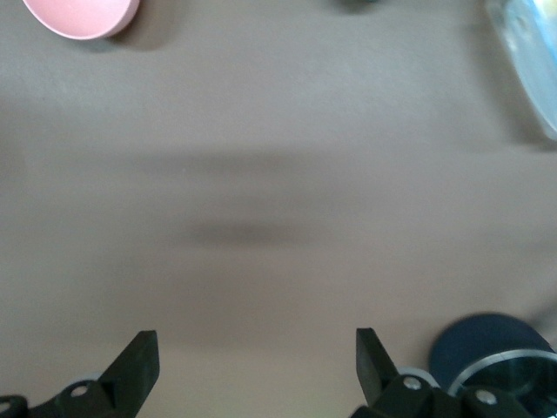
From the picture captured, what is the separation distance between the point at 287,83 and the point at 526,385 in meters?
0.502

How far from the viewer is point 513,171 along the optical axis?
41.1 centimetres

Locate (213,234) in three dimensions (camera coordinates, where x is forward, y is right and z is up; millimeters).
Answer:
(472, -94, -34)

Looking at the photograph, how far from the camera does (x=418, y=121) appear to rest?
40.6 centimetres

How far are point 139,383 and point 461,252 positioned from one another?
1.425 ft

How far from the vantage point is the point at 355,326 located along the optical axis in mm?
494

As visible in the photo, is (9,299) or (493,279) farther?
(9,299)

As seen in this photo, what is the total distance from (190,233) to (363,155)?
0.847ft

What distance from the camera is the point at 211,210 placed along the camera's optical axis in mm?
462

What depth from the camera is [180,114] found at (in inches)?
16.88

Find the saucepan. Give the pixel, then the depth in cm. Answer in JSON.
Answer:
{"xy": [493, 353], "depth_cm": 40.0}

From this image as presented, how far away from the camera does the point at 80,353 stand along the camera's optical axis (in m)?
0.557

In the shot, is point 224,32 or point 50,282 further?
point 50,282

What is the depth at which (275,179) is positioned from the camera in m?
0.442

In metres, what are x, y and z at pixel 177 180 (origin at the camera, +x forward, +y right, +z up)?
(0.454, -0.140, 0.040)

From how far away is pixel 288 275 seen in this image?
48.0 cm

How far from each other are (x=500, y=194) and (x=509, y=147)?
59mm

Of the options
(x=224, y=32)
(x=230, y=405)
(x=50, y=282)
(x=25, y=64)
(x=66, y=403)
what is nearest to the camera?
(x=66, y=403)
